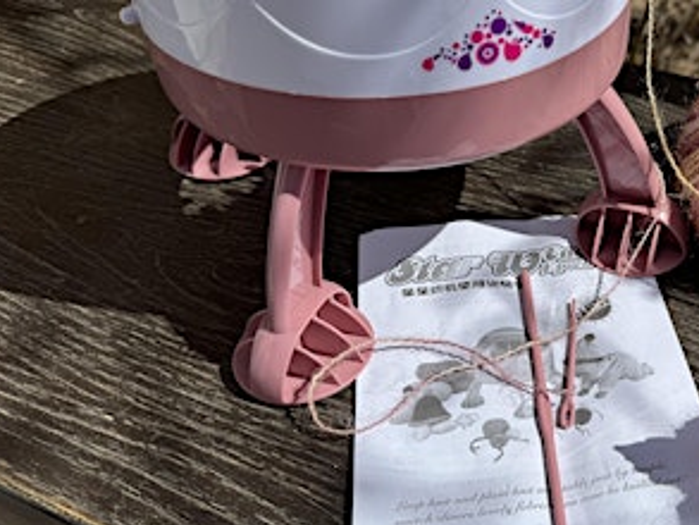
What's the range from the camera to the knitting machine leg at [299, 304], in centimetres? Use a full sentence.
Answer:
The knitting machine leg at [299, 304] sits 71.7 cm from the camera.
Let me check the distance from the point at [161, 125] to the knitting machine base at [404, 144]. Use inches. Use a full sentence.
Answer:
Measured in 3D, the distance from the point at [161, 125] to the knitting machine base at [404, 144] is 9.3 in.
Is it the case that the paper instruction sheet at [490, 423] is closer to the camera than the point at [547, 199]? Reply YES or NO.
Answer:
YES
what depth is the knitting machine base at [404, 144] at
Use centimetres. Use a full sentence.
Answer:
The knitting machine base at [404, 144] is at a depth of 67.2 cm.
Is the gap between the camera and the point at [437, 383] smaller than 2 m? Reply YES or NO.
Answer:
YES
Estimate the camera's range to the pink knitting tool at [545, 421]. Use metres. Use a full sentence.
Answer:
The range from the camera to the pink knitting tool at [545, 421] is 0.711 m.
